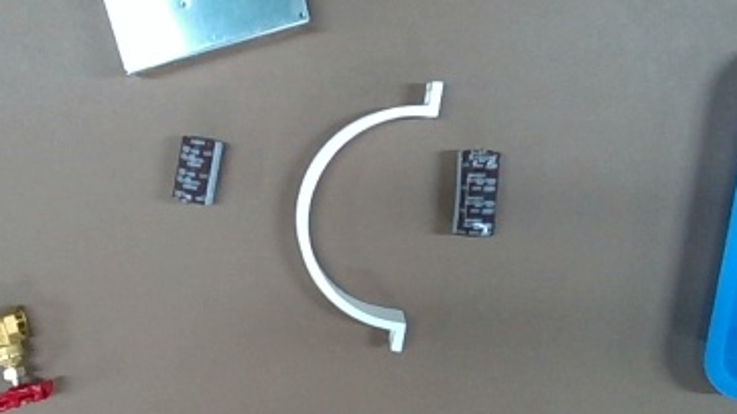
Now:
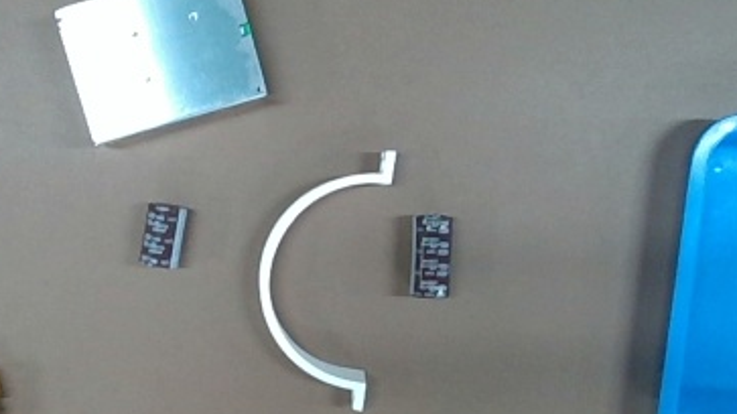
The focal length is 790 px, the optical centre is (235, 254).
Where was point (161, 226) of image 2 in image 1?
[196, 160]
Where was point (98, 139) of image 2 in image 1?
[130, 67]
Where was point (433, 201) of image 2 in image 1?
[480, 135]
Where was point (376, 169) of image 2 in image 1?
[421, 101]
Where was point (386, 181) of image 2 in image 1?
[432, 114]
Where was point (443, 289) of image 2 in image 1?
[488, 227]
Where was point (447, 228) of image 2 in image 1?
[494, 163]
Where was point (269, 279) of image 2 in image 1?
[307, 215]
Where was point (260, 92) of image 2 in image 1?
[302, 18]
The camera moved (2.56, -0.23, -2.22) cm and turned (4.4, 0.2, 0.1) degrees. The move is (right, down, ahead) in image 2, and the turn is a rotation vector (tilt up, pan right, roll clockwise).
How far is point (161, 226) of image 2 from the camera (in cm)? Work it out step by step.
In image 1: (196, 160)
Lens distortion: small
With the camera's turn undone = (196, 160) rotated by (-4.4, -0.2, -0.1) degrees = (193, 221)
Disparity in x = 193 - 161 = 32 px
Pixels from centre = 193 - 235 = -42 px
Depth = (focal length * move right - pixels from centre * move ahead) / disparity = (790 * 2.56 - (-42) * (-2.22)) / 32 = (2022.4 - 93.24) / 32 = 1929.16 / 32 = 60.3 cm
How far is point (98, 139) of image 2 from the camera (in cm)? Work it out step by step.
In image 1: (130, 67)
Lens distortion: small
With the camera's turn undone = (130, 67) rotated by (-4.4, -0.2, -0.1) degrees = (129, 130)
Disparity in x = 129 - 98 = 31 px
Pixels from centre = 129 - 235 = -106 px
Depth = (focal length * move right - pixels from centre * move ahead) / disparity = (790 * 2.56 - (-106) * (-2.22)) / 31 = (2022.4 - 235.32) / 31 = 1787.08 / 31 = 57.6 cm
